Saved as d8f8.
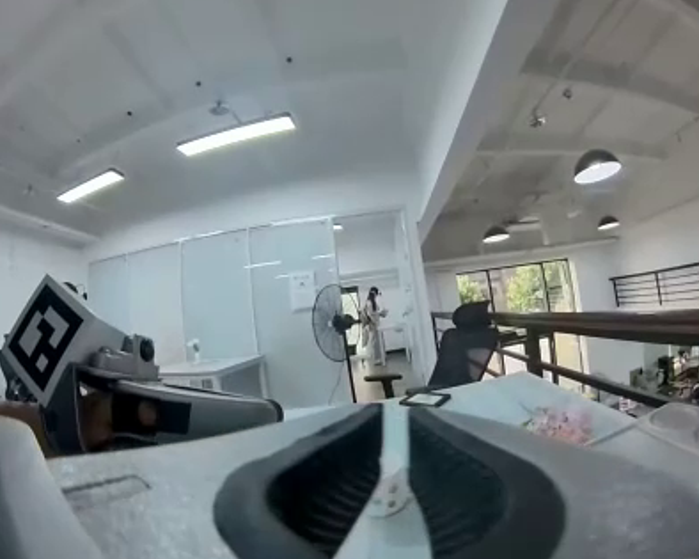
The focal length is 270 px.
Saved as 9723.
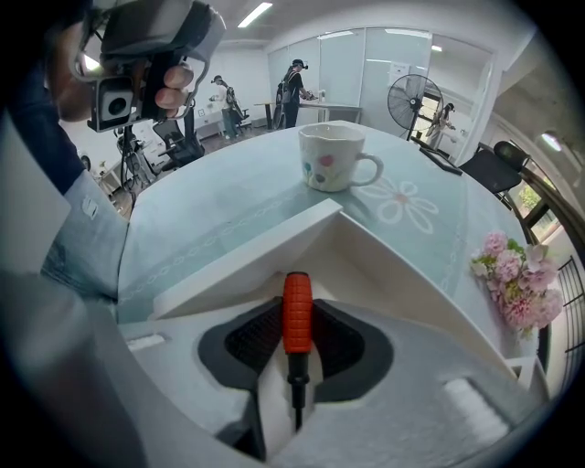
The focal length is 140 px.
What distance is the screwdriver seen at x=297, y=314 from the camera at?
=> 0.10m.
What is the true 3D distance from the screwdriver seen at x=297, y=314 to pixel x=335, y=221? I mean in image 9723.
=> 0.09m.
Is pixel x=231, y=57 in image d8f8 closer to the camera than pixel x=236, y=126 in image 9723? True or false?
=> True.
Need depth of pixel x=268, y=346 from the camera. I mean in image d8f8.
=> 3.34m.
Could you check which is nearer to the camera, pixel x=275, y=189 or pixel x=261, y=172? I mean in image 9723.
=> Pixel x=275, y=189.
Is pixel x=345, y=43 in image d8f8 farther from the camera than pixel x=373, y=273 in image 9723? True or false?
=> True.
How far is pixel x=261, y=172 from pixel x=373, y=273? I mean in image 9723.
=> 0.28m.
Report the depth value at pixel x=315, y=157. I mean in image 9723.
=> 0.18m.
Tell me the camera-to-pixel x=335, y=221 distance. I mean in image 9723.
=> 0.13m.
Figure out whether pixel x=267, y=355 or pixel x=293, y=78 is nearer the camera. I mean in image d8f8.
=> Pixel x=293, y=78.
